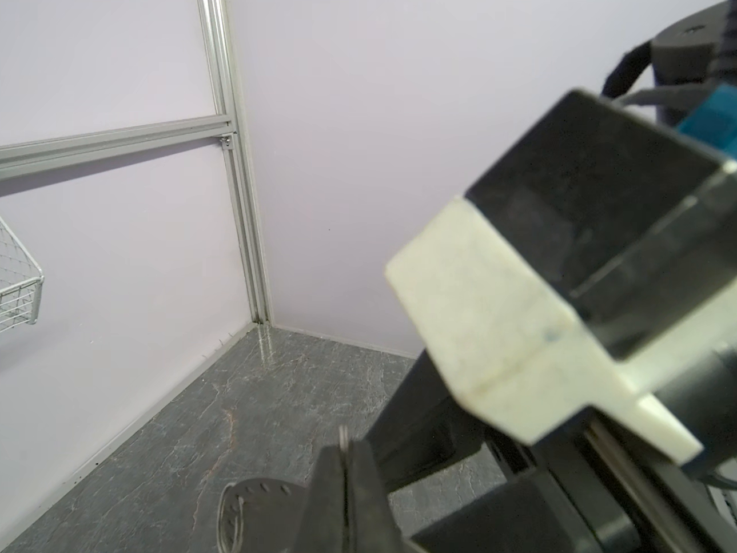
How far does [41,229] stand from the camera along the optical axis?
442 mm

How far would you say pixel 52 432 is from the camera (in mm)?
488

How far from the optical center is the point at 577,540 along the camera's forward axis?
0.104m

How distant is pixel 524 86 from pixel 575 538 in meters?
0.546

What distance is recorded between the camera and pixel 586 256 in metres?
0.054

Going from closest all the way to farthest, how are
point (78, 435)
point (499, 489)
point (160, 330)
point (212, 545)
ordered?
point (499, 489) → point (212, 545) → point (78, 435) → point (160, 330)

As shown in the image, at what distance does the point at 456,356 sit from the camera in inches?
2.47

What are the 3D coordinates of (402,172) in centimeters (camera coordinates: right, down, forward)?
(5.4, -16.2, 63.2)

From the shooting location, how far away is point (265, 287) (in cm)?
83.6

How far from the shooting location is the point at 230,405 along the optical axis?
60.6cm

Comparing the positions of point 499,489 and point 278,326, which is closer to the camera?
point 499,489

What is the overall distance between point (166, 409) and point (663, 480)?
65.1 centimetres

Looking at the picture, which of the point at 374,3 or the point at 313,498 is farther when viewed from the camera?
the point at 374,3

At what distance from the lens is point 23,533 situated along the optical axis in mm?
434

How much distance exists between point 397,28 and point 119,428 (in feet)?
2.286

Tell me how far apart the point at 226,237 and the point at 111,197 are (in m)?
0.249

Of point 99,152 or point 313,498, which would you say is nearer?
point 313,498

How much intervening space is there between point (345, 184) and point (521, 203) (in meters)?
0.633

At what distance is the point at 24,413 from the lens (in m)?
0.457

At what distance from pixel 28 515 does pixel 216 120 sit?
22.99 inches

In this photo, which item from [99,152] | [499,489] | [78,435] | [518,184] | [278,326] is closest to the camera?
[518,184]

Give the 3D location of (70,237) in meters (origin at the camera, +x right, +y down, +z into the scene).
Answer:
(-0.395, -0.048, 0.476)

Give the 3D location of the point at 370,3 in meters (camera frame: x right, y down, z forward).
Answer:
(0.003, -0.382, 0.551)
